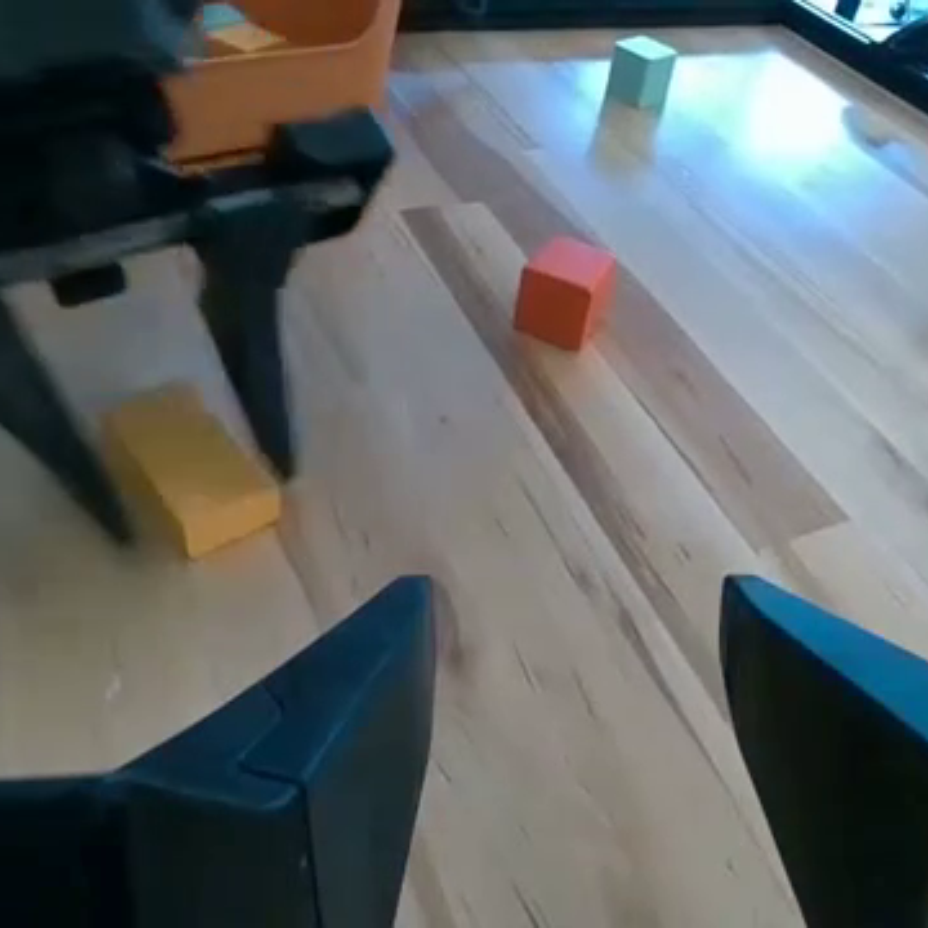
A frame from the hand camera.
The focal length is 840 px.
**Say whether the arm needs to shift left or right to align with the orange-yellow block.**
left

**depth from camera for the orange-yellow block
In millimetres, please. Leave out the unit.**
245

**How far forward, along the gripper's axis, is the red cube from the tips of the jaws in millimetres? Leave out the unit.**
228

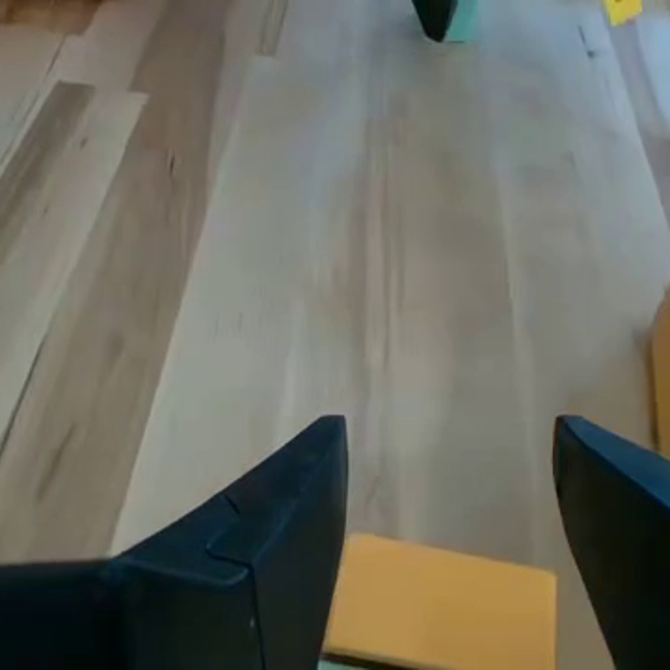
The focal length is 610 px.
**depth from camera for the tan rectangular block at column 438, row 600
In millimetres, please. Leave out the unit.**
161

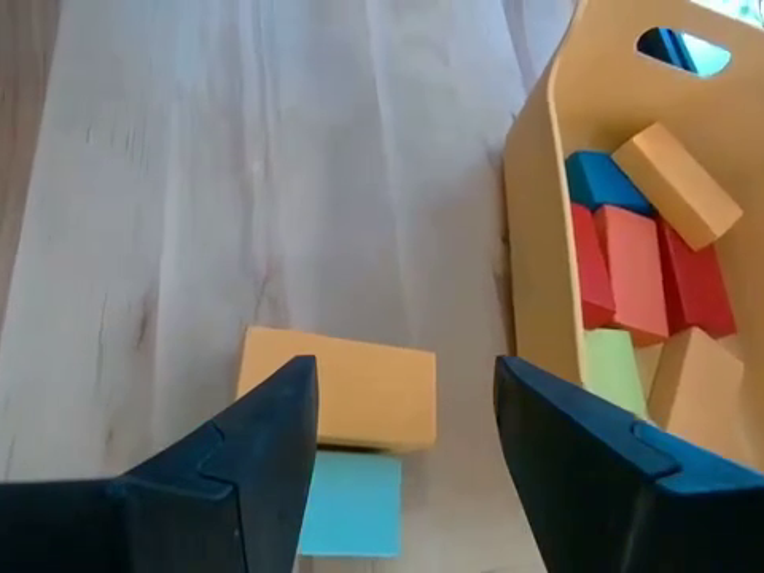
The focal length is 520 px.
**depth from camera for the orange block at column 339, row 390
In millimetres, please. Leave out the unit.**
152

